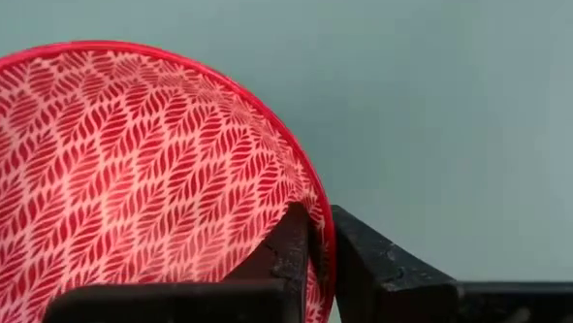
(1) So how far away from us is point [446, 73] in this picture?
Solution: 152 millimeters.
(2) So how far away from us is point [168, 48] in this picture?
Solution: 136 millimeters.
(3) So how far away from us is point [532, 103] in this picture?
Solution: 161 millimeters.
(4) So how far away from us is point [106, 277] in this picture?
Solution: 109 millimeters.
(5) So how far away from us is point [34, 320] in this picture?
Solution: 104 millimeters.
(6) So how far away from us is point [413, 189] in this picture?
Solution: 162 millimeters.
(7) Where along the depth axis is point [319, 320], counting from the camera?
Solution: 91 millimeters.
